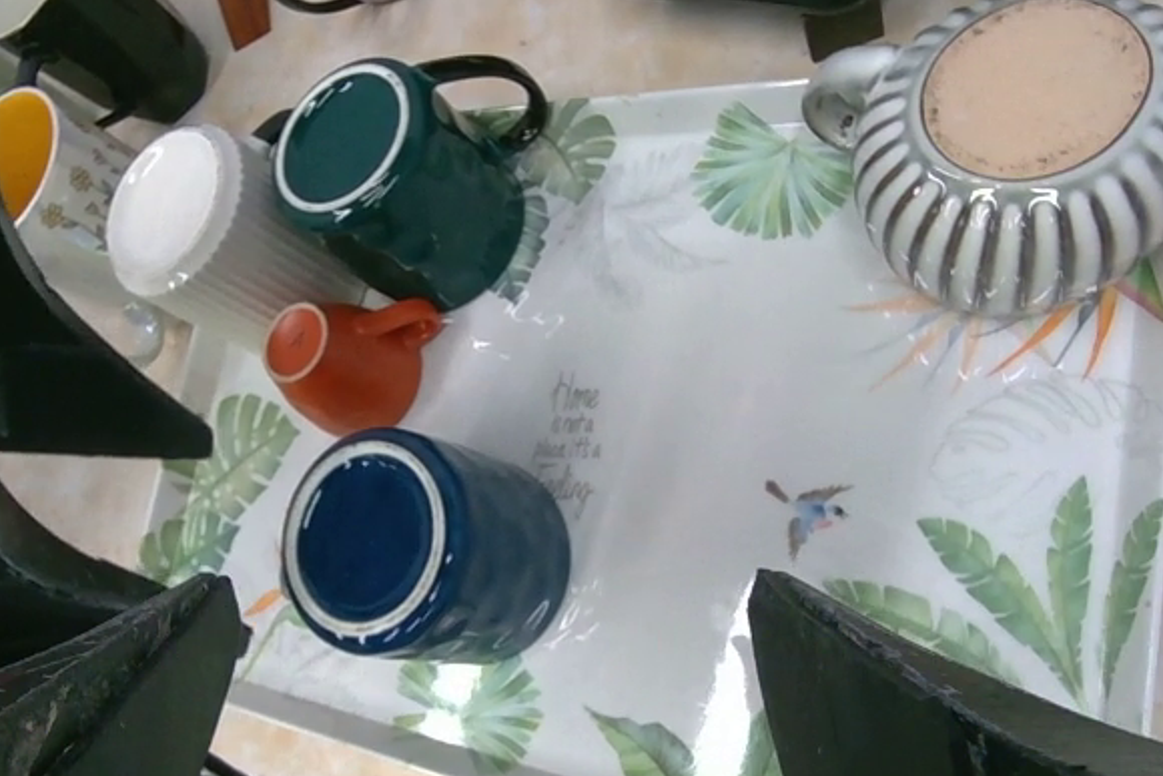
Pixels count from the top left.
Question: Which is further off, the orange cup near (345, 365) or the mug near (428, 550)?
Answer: Farther: the orange cup

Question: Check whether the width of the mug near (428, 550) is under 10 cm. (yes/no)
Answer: yes

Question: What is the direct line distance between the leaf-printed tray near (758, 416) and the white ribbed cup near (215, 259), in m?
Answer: Roughly 0.239 m in a straight line.

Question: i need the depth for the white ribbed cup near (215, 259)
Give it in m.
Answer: 0.375 m or so.

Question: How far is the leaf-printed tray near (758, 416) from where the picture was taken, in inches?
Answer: Depth: 13.5 in.

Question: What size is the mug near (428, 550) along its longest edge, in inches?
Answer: My estimate is 4.5 in.

